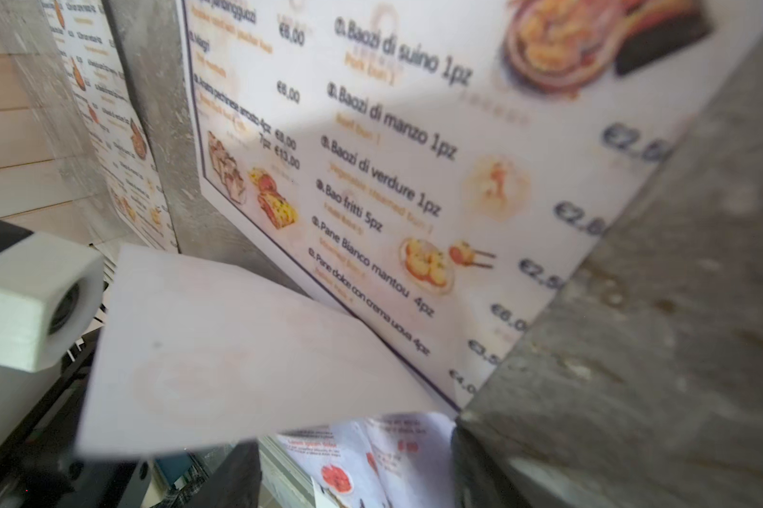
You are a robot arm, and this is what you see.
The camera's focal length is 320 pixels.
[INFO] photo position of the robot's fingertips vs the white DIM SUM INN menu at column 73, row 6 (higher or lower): lower
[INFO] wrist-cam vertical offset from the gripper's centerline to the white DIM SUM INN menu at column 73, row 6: up 13 centimetres
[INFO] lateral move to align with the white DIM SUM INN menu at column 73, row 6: left 15 centimetres
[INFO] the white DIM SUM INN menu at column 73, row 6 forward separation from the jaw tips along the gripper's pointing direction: 14 centimetres
